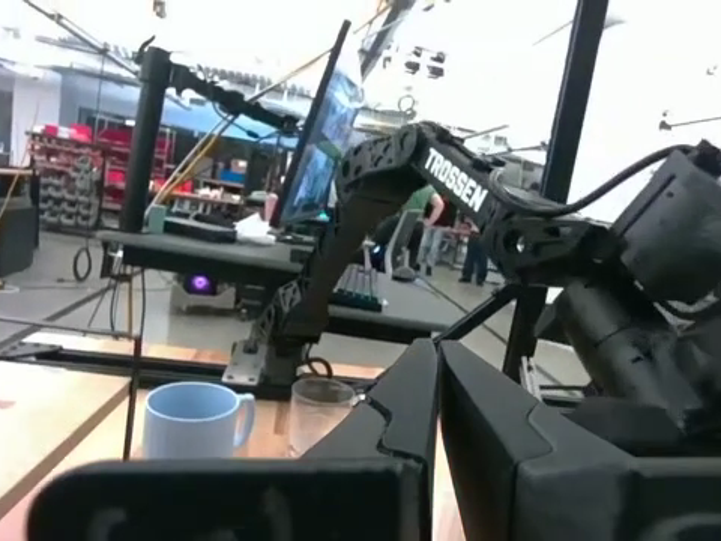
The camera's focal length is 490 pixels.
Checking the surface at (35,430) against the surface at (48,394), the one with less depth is the surface at (35,430).
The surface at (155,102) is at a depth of 41 inches.
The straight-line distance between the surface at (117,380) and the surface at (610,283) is 14 inches.
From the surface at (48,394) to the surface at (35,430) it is 2 inches.
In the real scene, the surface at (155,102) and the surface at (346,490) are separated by 45 inches, point to point.
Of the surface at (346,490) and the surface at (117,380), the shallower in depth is the surface at (346,490).
